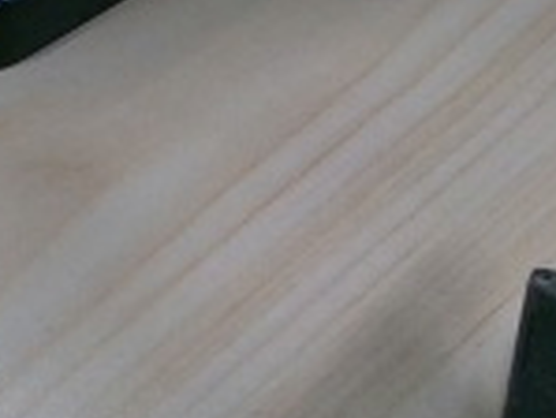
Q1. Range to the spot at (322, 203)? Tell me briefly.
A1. About 12.1cm.

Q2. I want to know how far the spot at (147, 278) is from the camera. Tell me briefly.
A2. Its depth is about 10.9cm.

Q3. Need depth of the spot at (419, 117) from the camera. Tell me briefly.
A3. That's 13.3cm.

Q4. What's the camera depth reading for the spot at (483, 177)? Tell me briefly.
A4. About 12.9cm.

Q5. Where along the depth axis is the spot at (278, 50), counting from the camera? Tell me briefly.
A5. The camera is 13.4cm from the spot at (278, 50).

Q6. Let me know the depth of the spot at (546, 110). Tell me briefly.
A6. 13.9cm, roughly.

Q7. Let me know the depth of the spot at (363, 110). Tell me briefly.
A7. 13.1cm or so.

